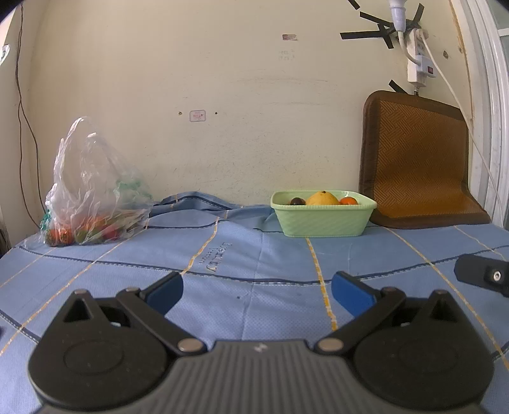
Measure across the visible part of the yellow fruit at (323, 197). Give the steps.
Actual span ≈ 4.7 cm
Opposite edges: (308, 198), (335, 197)
Apparent span = √((335 − 308)² + (198 − 197)²) = 27 px
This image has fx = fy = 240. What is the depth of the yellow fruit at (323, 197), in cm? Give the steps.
Depth = focal length × actual span / apparent span = 240 × 4.7 / 27 = 41.8 cm
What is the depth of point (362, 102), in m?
0.44
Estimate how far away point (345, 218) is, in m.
0.34
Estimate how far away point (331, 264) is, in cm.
27.6
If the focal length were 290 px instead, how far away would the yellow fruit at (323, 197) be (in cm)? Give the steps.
Depth = focal length × actual span / apparent span = 290 × 4.7 / 27 = 50.5 cm
